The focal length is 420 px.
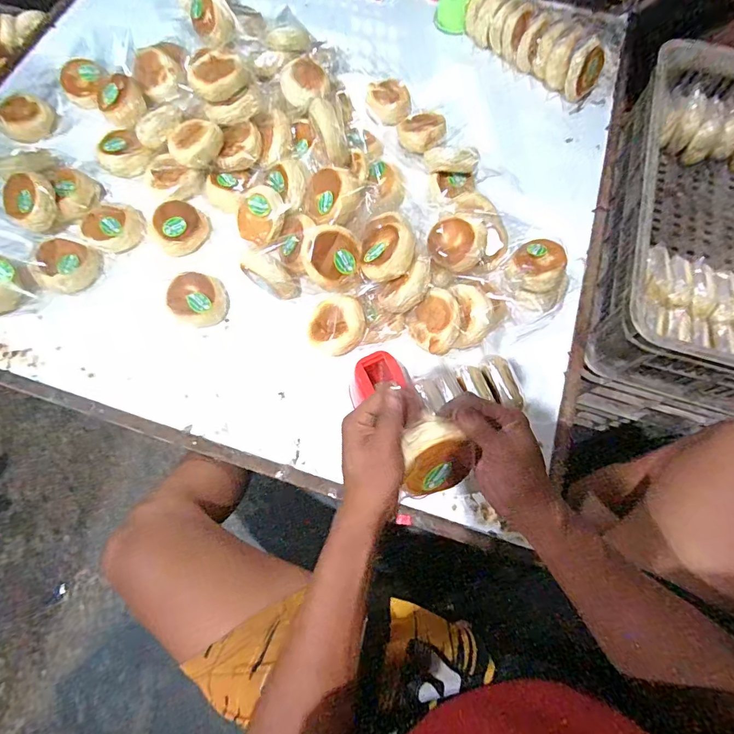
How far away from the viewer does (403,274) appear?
60.0 cm

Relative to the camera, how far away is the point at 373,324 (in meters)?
0.659

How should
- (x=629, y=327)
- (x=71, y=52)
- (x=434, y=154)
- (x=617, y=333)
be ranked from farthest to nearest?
1. (x=71, y=52)
2. (x=434, y=154)
3. (x=617, y=333)
4. (x=629, y=327)

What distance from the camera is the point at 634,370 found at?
0.650m

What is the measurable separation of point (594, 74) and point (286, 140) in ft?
2.065

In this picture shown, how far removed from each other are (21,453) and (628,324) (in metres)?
1.138

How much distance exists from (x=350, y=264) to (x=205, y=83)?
16.68 inches

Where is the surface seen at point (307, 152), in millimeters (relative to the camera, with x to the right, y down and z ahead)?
(-106, -381, 742)

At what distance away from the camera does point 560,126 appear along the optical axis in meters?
0.842

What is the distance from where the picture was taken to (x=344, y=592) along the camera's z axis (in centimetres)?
35.6

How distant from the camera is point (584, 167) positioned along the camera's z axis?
80.0 cm

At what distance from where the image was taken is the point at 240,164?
0.737 metres

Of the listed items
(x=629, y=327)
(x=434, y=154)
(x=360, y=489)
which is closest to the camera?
(x=360, y=489)

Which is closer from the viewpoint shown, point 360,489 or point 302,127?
point 360,489

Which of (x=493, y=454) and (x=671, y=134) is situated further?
(x=671, y=134)

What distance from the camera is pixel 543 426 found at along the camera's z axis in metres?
0.637

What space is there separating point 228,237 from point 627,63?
36.98 inches

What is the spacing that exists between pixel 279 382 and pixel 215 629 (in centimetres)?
33.0

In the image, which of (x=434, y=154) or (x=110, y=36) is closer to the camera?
(x=434, y=154)

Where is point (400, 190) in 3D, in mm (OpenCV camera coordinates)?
(59, -311, 735)

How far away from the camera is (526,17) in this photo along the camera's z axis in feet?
2.838

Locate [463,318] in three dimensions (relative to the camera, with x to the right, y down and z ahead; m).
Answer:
(0.142, -0.071, 0.613)

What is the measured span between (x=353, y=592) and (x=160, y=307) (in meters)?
0.551
